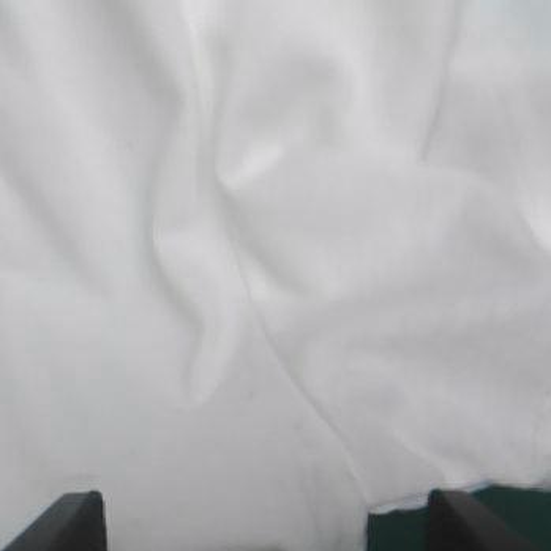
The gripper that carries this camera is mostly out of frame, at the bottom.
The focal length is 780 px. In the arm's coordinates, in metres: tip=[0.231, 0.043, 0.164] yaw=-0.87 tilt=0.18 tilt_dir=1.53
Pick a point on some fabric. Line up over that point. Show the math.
Fabric: pixel (261, 272)
Where the gripper would land: (301, 377)
Gap right in the image ≈ -0.012 m
Gap up in the image ≈ 0.029 m
Image right, in the arm's axes = (cos(yaw), sin(yaw)) = (cos(-0.87), sin(-0.87)) = (0.645, -0.764)
Image up, in the arm's axes = (-sin(yaw), cos(yaw)) = (0.764, 0.645)
Move = gap right * image right + gap up * image up = -0.012 * (0.645, -0.764) + 0.029 * (0.764, 0.645) = (0.014, 0.028) m
New position = tip + move = (0.231, 0.043) + (0.014, 0.028) = (0.245, 0.071) m
Distance to move = sqrt(0.014^2 + 0.028^2) = 0.031 m
Lined up to begin with (within 0.02 m)? 0.031 >= 0.02, so no
